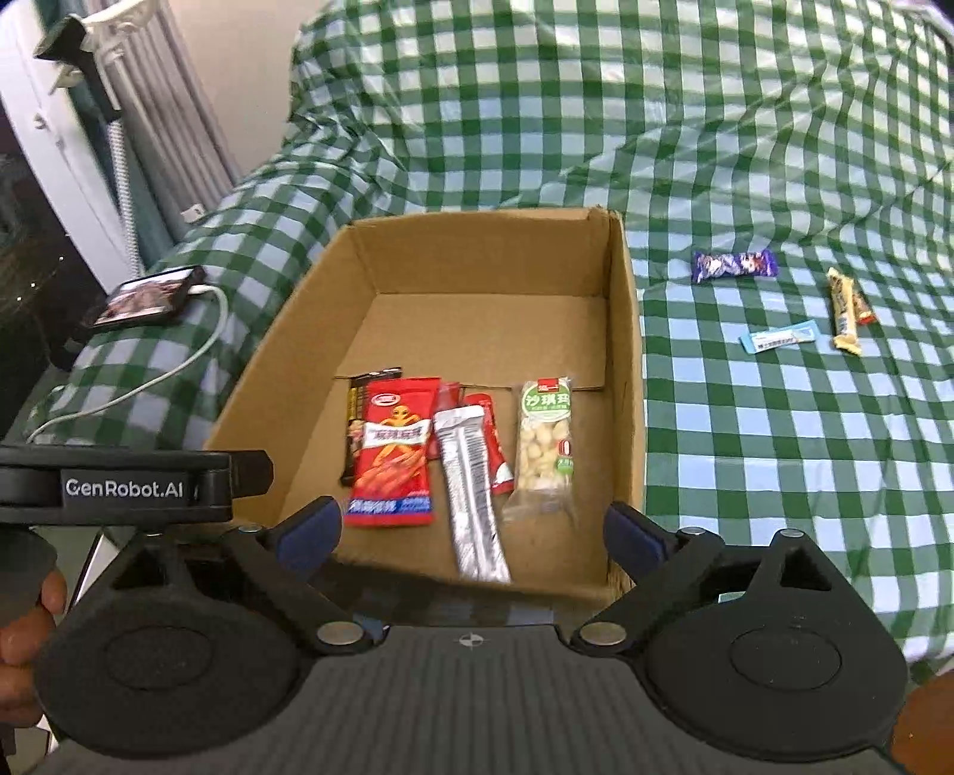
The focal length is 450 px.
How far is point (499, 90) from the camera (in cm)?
52.5
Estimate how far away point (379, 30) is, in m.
0.49
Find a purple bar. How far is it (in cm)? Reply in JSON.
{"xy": [734, 265], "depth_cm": 44.2}
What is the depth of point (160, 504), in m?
0.11
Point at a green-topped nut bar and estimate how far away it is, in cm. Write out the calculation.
Position in the image: (547, 453)
Endpoints: (517, 446), (570, 452)
Span in pixels = √((570 - 517)² + (452 - 446)²) = 53 px
Actual span ≈ 3.8 cm
Distance = focal length · actual span / span in pixels = 450 · 3.8 / 53 = 32.3 cm
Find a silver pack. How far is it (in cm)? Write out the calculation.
Position in the image: (471, 493)
Endpoints: (449, 500), (491, 493)
Span in pixels = √((491 - 449)² + (500 - 493)²) = 43 px
Actual span ≈ 3.0 cm
Distance = focal length · actual span / span in pixels = 450 · 3.0 / 43 = 31.4 cm
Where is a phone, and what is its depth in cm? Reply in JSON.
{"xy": [146, 297], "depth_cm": 35.2}
